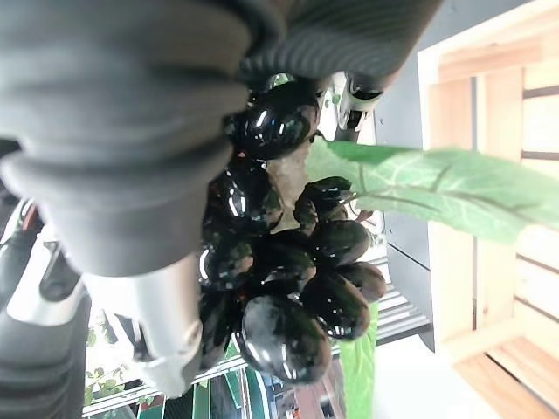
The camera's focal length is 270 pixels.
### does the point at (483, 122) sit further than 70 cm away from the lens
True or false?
false

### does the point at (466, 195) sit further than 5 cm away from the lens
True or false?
true

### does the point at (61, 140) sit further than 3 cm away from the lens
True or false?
true

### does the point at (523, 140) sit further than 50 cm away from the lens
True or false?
false

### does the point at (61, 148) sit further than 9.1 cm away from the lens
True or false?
false

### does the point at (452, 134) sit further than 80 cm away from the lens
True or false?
false

